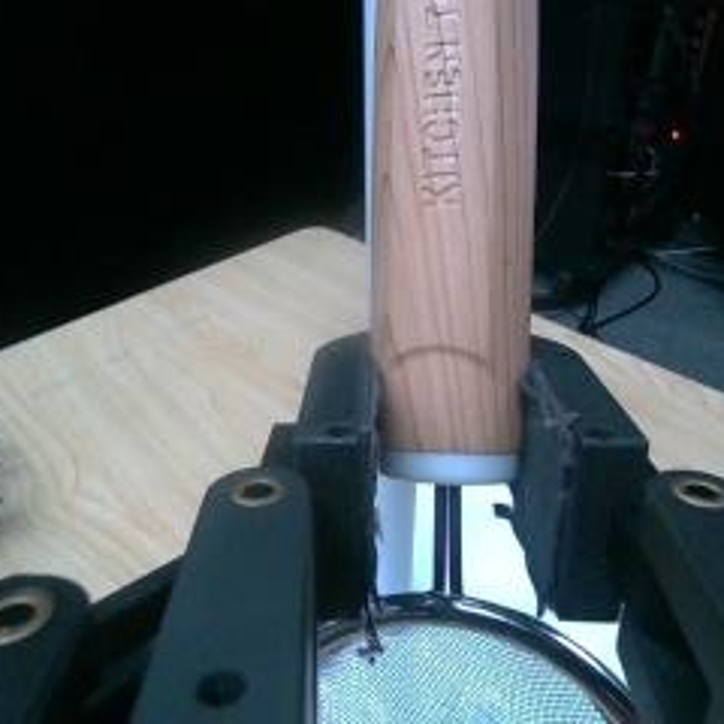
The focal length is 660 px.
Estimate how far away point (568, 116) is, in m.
1.573
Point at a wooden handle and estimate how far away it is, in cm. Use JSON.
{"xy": [454, 155], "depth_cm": 9.3}
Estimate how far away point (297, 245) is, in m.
0.667
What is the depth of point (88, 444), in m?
0.428
